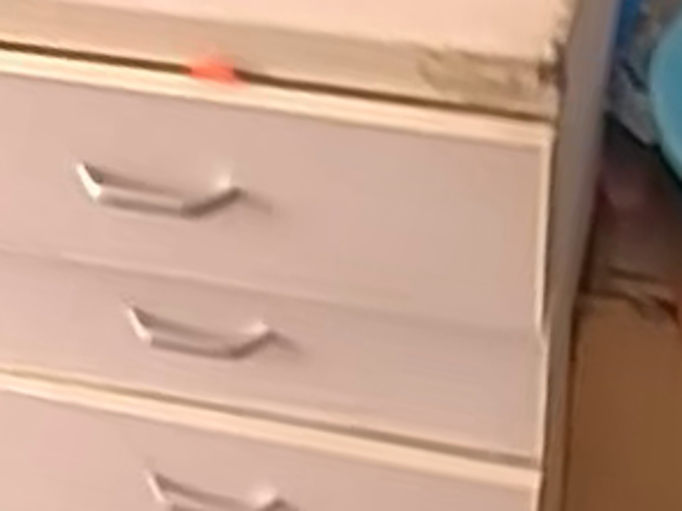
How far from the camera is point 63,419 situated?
1205mm

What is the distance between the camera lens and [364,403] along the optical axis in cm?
112.2

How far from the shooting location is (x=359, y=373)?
1.11 m

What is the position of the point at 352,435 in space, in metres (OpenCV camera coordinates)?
(0.009, 0.126, 1.145)

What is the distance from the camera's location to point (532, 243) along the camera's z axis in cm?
95.4

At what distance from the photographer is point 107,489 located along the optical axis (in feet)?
4.10

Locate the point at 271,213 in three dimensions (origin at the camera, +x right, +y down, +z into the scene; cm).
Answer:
(-4.2, -2.6, 98.8)

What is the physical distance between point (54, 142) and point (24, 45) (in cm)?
6.3

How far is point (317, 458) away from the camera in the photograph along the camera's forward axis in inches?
45.98

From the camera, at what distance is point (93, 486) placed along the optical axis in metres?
1.25

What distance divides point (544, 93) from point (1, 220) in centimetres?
36.8

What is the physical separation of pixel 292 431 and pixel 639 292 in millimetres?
270

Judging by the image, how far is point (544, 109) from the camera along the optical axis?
2.965 feet

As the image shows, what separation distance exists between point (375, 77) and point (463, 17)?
0.201 feet

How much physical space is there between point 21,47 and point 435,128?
25.4cm

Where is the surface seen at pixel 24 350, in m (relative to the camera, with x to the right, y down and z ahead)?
(-0.226, 0.067, 1.179)

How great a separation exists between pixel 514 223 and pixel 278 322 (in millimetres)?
215

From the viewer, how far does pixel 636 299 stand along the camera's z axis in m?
1.17
